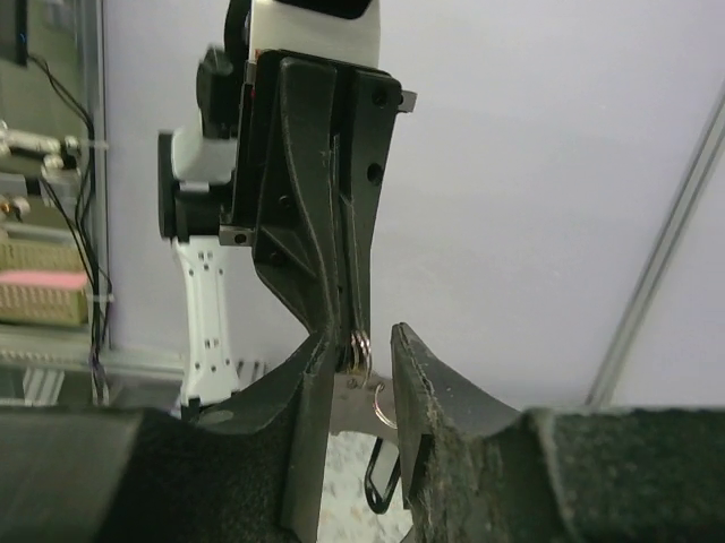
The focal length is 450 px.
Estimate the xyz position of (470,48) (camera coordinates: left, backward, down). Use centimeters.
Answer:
(-16.5, -69.5, -36.2)

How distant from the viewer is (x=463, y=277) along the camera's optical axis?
0.839 m

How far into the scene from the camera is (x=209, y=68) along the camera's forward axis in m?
0.290

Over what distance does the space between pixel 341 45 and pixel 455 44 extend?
59.0cm

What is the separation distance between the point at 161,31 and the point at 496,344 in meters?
0.795

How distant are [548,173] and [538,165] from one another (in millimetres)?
25

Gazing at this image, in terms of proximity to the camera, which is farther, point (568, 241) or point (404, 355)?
point (568, 241)

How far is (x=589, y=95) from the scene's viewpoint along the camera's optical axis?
0.740 m

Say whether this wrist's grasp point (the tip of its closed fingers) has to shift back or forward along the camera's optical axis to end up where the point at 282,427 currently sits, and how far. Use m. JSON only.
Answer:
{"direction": "back", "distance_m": 0.084}

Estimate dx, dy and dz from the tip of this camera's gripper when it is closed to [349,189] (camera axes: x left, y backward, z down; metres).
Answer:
(0.006, -0.038, -0.055)

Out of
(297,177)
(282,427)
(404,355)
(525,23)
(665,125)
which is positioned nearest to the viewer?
(282,427)

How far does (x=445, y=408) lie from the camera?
0.078m

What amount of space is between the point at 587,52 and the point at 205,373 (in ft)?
2.472

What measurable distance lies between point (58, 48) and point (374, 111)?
669 mm

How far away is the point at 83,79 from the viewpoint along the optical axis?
0.636 m

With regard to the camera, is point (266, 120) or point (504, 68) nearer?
point (266, 120)

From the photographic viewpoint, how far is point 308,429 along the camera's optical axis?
8.1 cm

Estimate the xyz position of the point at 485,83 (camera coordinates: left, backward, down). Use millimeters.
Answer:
(-193, -717, -315)

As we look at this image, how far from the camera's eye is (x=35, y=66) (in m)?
0.631

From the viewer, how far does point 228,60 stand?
0.293 meters

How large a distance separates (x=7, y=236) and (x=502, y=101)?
1.245 metres

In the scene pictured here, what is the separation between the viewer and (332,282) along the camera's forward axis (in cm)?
17.6

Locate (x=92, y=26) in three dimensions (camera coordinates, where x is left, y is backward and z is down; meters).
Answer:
(0.385, -0.615, -0.351)

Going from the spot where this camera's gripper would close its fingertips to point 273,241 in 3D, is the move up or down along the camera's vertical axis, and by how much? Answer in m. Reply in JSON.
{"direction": "up", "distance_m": 0.035}

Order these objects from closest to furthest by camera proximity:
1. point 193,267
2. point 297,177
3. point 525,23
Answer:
point 297,177 → point 193,267 → point 525,23

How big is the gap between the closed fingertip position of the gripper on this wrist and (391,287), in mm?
683

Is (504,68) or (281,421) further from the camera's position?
(504,68)
